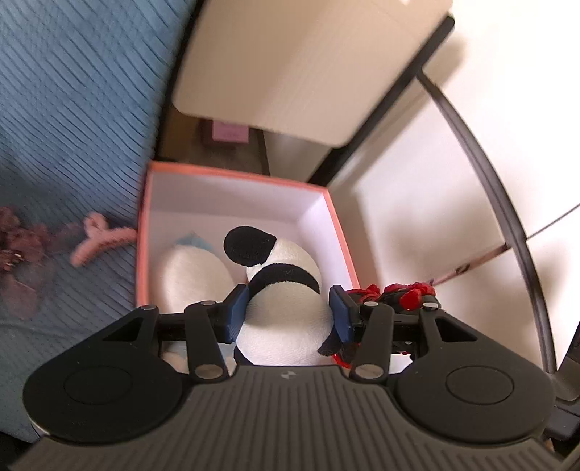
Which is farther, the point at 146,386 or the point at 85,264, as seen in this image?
the point at 85,264

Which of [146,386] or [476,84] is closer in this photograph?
[146,386]

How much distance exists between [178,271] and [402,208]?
1.317ft

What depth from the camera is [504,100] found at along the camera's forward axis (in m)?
0.312

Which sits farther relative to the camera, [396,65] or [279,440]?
[396,65]

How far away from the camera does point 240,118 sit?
15.02 inches

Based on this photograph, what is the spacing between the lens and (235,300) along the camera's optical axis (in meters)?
0.114

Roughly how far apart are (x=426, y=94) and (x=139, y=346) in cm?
59.7

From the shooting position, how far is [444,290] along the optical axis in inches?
15.54

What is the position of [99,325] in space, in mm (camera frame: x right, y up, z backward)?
(-288, -138, -310)

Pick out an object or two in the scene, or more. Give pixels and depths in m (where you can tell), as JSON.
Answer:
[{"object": "beige panel", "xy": [290, 65], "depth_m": 0.324}, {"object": "small purple box", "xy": [230, 132], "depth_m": 0.955}, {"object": "blue ribbed cover", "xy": [65, 108]}, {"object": "open pink-rimmed white box", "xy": [239, 202]}]

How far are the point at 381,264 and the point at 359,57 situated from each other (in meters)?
0.378

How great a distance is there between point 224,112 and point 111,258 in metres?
0.280

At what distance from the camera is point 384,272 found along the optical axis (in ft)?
1.663

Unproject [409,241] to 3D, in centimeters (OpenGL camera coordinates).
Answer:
(21.0, -1.6, -46.6)

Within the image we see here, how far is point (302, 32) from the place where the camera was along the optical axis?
0.926 ft

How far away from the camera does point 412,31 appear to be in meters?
0.302

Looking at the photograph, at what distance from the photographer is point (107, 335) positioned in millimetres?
69
